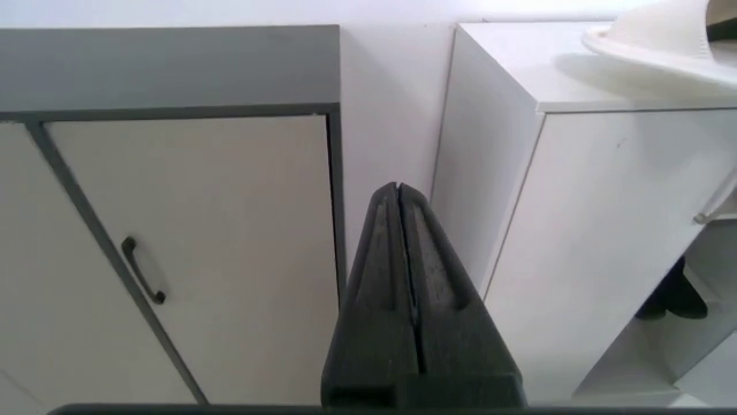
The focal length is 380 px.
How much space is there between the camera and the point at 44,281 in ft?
1.335

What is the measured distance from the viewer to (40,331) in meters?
0.466

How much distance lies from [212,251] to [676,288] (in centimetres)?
71.2

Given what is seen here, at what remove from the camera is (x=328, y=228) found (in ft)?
1.184

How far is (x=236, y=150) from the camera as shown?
1.004ft

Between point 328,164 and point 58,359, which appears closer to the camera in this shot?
point 328,164

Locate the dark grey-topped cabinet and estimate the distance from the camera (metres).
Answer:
[173, 69], 0.340 metres

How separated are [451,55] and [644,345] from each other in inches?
27.67

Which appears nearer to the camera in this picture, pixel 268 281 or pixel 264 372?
pixel 268 281

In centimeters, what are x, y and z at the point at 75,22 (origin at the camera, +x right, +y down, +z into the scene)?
(-36.0, -23.6, 47.3)

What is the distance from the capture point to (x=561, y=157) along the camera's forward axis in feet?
1.071

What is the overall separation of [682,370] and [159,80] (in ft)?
3.024

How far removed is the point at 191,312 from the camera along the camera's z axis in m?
0.443

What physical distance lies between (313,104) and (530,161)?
7.48 inches

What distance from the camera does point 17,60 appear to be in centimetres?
36.5

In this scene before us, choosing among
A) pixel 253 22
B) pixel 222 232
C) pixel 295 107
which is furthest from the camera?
pixel 253 22

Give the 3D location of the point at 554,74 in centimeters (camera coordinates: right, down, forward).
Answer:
(16.9, -12.4, 33.9)

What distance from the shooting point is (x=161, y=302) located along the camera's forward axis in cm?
41.9
